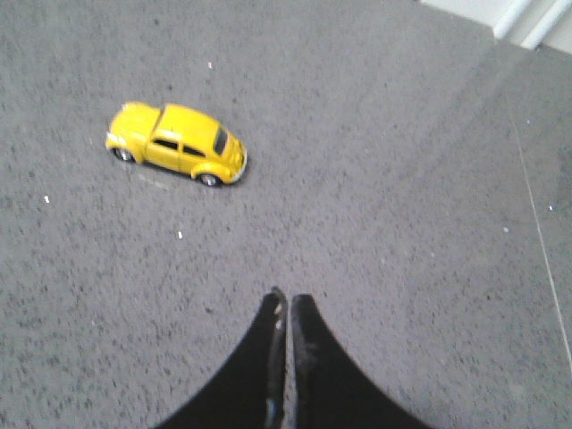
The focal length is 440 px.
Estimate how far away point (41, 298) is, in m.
0.282
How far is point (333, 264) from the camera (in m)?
0.354
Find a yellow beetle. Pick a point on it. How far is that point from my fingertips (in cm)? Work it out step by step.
Where the fingertips would meet: pixel (291, 323), depth ≈ 11.7 cm
Yellow beetle: pixel (175, 138), depth ≈ 33.2 cm
Forward = object depth − fingertip depth = 33.2 − 11.7 = 21.5 cm
Right of the fingertips ≈ -8.7 cm
Down from the fingertips ≈ -8.3 cm
Distance = √(forward² + right² + down²) = √(21.5² + (-8.7)² + (-8.3)²) = 24.6 cm
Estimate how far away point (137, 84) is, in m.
0.401
